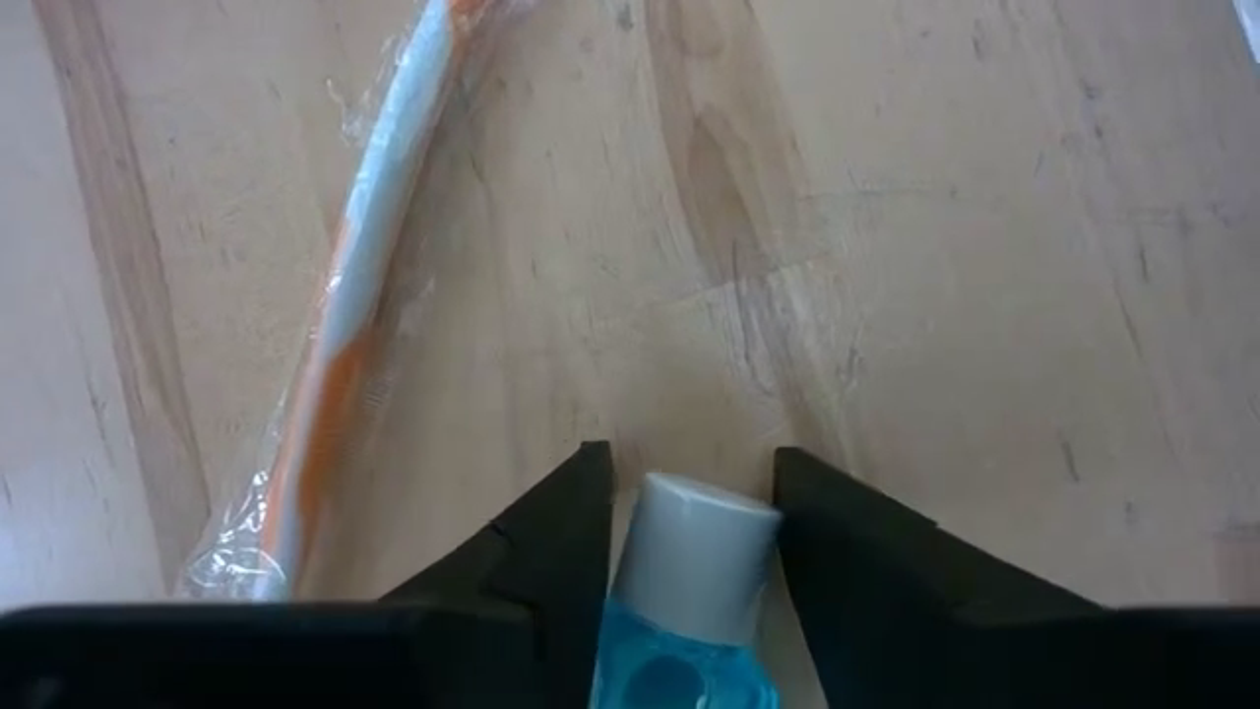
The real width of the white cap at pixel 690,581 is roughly 2.1 cm.
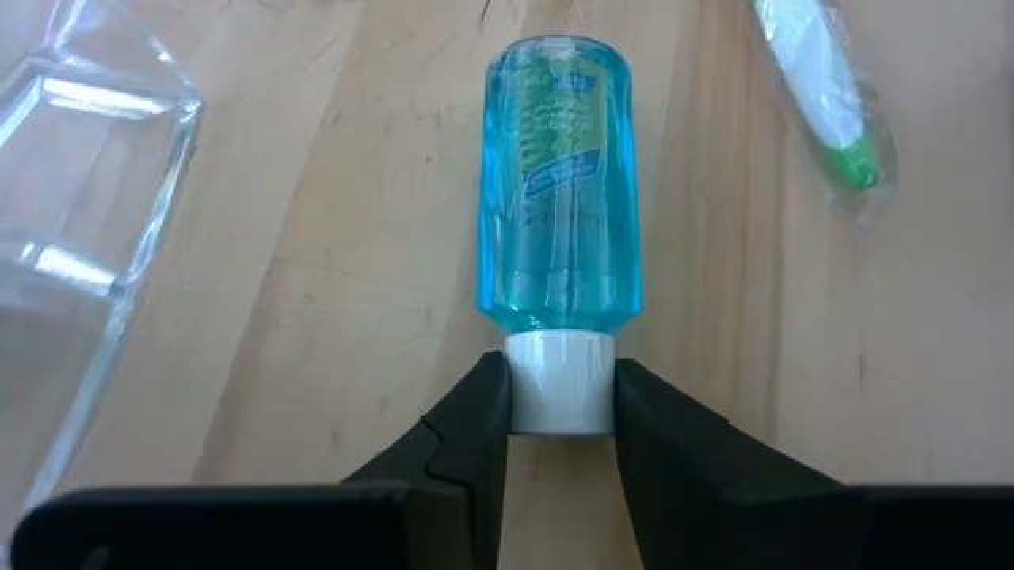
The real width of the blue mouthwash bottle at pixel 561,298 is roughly 3.3 cm.
